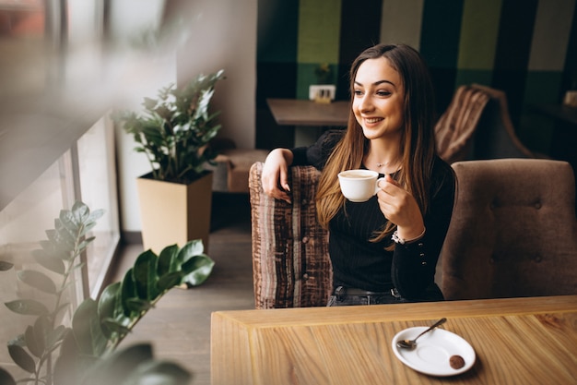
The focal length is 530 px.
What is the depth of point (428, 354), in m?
1.072
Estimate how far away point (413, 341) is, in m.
1.081
